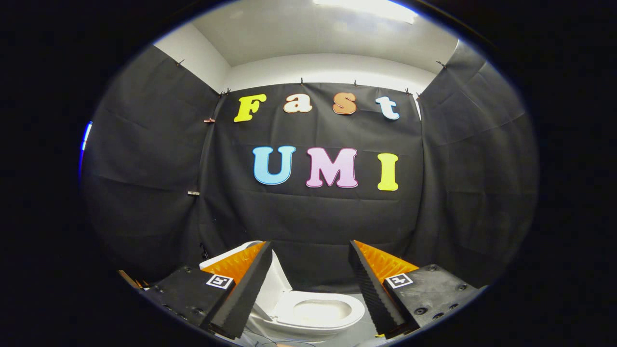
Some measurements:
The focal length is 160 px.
Pixel (x=293, y=142) sits 105.1 centimetres from the camera.
A straight line from pixel (x=293, y=142) to pixel (x=395, y=142) would be 71.1 centimetres long.
Pixel (x=248, y=150) lies at roughly 104.7 centimetres from the camera.
The range from the camera to pixel (x=209, y=214) is 95.4 centimetres.
